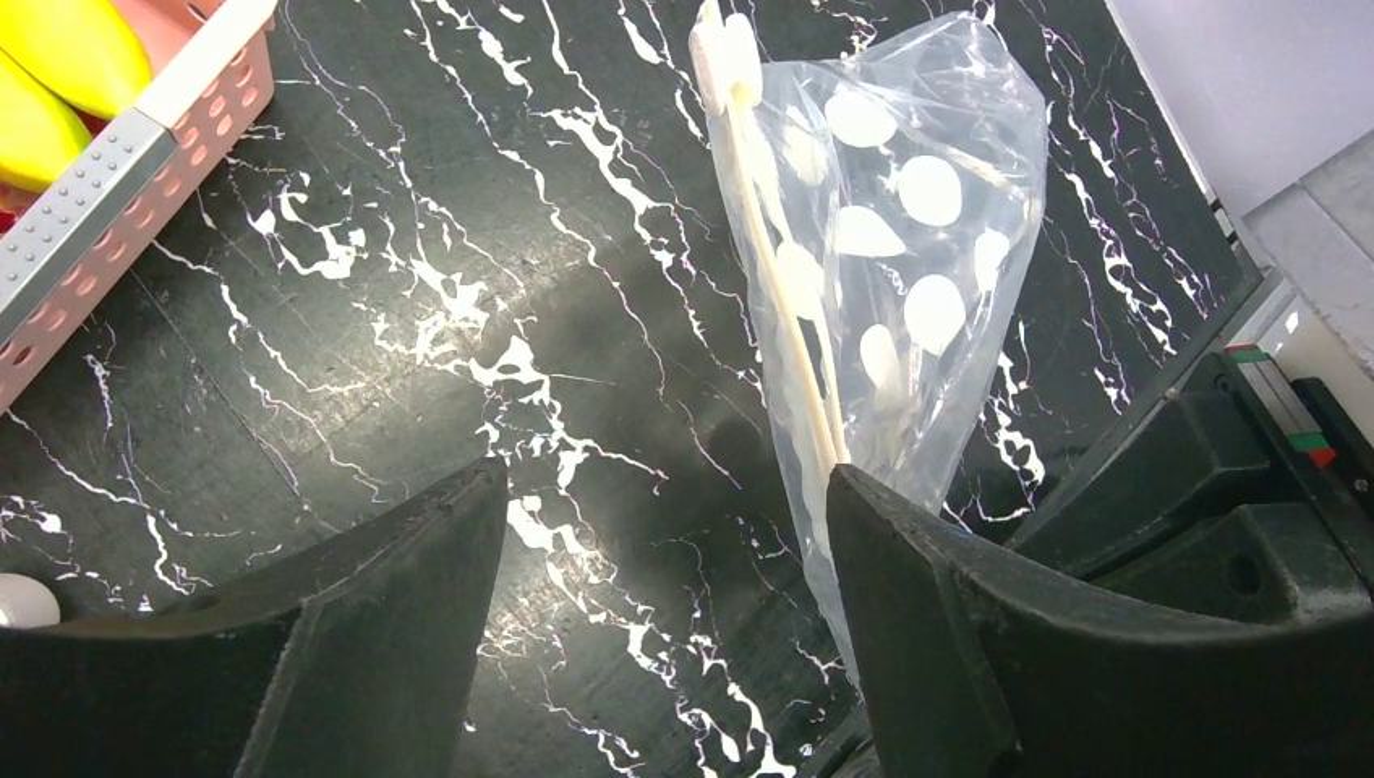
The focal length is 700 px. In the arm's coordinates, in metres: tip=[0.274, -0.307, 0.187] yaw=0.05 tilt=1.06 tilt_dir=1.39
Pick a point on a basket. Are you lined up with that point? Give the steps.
Basket: at (83, 230)
Where the gripper would land if lowered straight down: (518, 486)
Error right in the image ~ -0.136 m
Error up in the image ~ 0.067 m
Image right, in the arm's axes = (cos(yaw), sin(yaw)) = (cos(0.05), sin(0.05)) = (0.999, 0.050)
Image up, in the arm's axes = (-sin(yaw), cos(yaw)) = (-0.050, 0.999)
Move = error right * image right + error up * image up = -0.136 * (0.999, 0.050) + 0.067 * (-0.050, 0.999) = (-0.139, 0.060) m
Target = tip + move = (0.274, -0.307) + (-0.139, 0.060) = (0.135, -0.247) m
Length of the move = sqrt((-0.139)**2 + 0.060**2) = 0.151 m
Lined up (within 0.02 m)? 0.151 >= 0.02, so no
